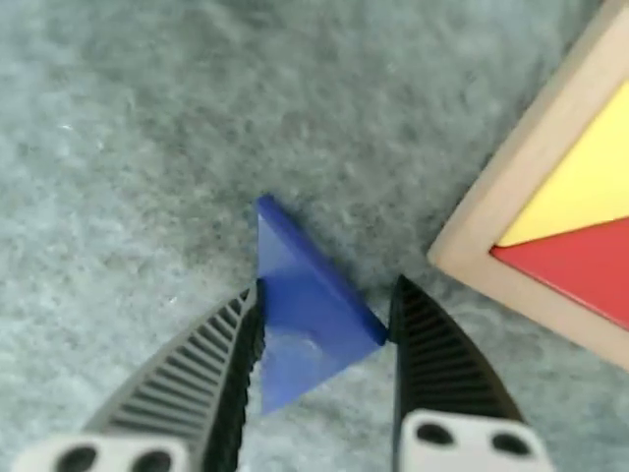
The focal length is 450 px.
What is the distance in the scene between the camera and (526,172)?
9.6 centimetres

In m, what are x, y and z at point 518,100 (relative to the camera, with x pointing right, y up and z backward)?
(0.048, 0.029, -0.101)

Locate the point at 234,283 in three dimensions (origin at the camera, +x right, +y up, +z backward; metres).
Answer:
(-0.019, -0.014, -0.118)

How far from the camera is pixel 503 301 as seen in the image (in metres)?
0.112

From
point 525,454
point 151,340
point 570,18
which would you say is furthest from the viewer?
point 151,340

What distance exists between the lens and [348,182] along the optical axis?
0.354 ft

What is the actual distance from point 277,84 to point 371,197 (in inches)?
1.35

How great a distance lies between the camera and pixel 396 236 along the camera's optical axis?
11.3 cm

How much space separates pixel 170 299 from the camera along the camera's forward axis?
0.120 meters

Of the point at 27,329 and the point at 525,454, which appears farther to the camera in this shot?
the point at 27,329

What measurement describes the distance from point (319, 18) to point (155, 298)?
80 millimetres

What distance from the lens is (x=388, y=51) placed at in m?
0.097

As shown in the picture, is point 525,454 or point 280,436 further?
point 280,436

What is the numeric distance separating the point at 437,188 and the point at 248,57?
0.176ft

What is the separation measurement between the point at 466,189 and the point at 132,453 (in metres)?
0.089

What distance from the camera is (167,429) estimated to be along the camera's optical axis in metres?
0.076

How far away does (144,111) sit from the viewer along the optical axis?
0.336ft

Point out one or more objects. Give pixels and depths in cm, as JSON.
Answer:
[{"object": "blue triangle", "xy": [306, 315], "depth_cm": 11.3}, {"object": "tray", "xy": [511, 188], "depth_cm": 9.8}, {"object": "mat", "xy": [148, 118], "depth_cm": 10.3}]
